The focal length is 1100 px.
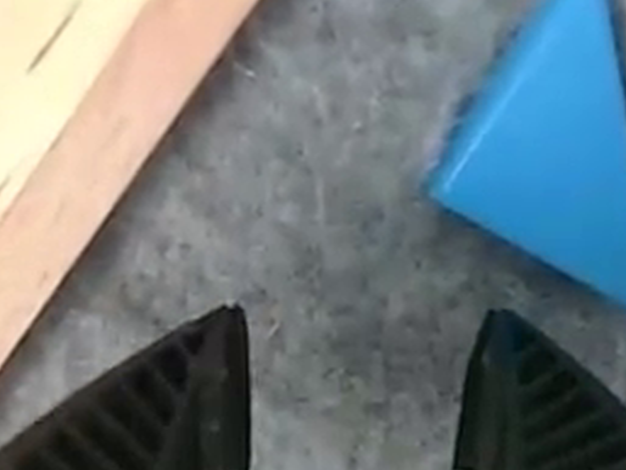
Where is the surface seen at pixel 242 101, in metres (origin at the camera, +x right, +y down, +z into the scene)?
(-0.009, -0.016, 0.132)

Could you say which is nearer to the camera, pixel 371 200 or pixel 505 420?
pixel 505 420

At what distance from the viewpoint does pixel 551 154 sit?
127 millimetres

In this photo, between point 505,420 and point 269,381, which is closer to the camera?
point 505,420

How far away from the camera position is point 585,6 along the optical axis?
12.2cm

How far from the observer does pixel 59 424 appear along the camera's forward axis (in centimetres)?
10.3

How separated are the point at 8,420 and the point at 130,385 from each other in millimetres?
39

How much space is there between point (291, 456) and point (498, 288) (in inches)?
1.39

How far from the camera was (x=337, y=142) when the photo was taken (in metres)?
0.134

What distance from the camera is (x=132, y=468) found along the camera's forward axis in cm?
10.1

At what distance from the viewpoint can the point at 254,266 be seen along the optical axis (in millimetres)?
139

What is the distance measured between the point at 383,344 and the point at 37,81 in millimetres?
54

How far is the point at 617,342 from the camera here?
0.473 ft

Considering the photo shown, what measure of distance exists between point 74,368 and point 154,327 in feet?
0.038

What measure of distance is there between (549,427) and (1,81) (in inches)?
2.87

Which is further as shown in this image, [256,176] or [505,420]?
[256,176]

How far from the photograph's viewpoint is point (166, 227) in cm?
13.7

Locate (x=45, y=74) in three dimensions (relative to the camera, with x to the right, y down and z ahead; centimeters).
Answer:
(-3.1, -1.9, 12.8)

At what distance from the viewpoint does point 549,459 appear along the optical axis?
10.5cm

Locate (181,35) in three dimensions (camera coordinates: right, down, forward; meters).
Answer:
(-0.015, -0.022, 0.122)

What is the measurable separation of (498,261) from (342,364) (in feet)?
0.079
